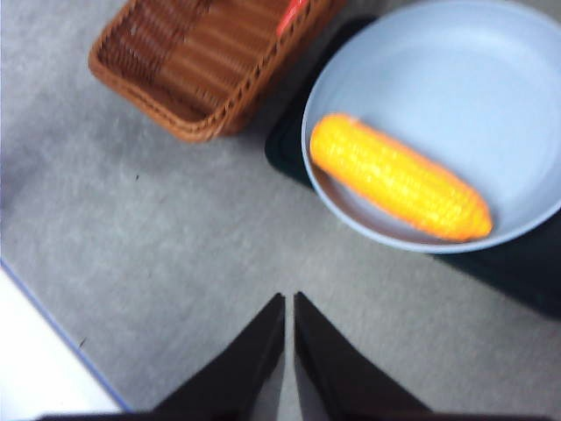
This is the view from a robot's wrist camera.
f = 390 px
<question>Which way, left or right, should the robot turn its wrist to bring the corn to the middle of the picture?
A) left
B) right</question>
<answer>B)</answer>
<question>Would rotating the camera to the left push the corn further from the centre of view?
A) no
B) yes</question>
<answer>B)</answer>
